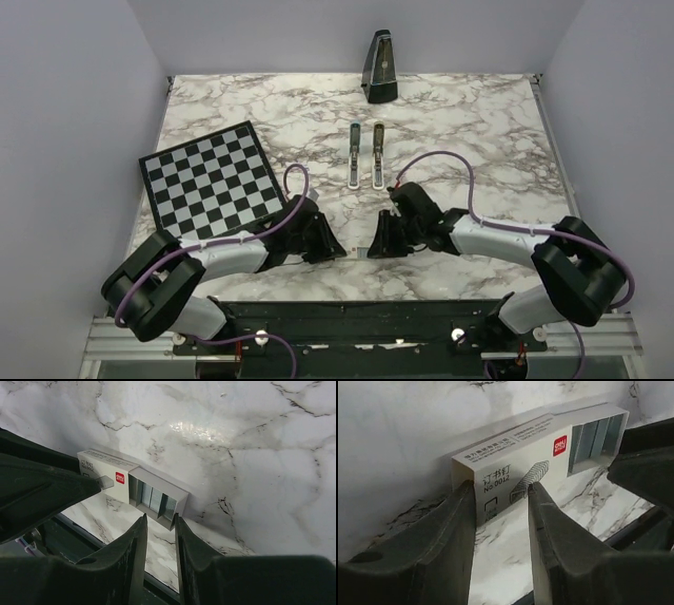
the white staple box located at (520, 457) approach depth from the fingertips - 0.7 centimeters.
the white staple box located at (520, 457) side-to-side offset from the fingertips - Right 0.7 centimeters.
